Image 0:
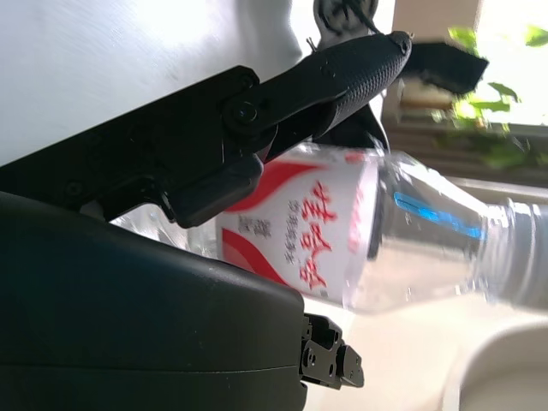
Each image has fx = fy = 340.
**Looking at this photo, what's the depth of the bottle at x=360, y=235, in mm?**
Depth: 103 millimeters.

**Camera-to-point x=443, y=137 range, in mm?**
About 1433 millimeters.

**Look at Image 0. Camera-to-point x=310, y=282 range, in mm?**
The depth is 111 millimeters.

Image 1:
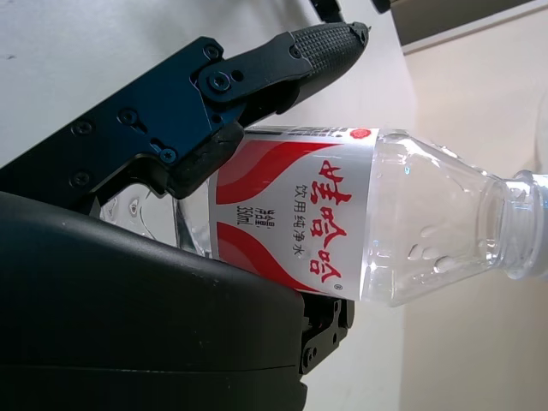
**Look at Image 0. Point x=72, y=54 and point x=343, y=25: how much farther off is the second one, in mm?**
Point x=343, y=25 is 131 millimeters farther back.

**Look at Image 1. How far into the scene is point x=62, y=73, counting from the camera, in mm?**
Its depth is about 158 millimeters.

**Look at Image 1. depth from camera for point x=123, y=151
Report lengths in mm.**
I'd say 72 millimeters.

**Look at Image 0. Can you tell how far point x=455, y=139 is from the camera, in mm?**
1420 millimeters from the camera.

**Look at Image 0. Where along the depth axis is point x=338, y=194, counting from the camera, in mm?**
Somewhere near 104 millimeters.

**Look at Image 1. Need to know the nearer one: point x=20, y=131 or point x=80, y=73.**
That would be point x=20, y=131.

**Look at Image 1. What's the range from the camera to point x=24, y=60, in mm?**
145 millimeters, roughly.

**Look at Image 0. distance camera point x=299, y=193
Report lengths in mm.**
107 millimeters or so.

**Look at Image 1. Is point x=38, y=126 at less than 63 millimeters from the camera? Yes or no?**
No

